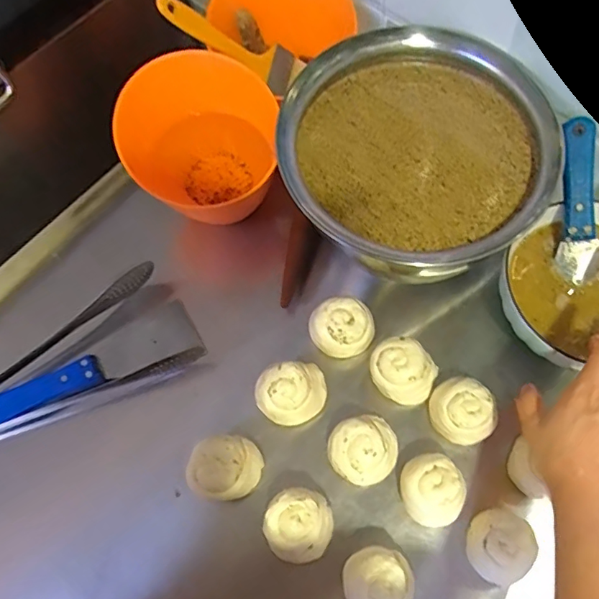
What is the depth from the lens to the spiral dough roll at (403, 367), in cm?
50.3
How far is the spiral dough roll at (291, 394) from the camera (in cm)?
50.3
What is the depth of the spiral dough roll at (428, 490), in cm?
47.4
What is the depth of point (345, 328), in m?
0.501
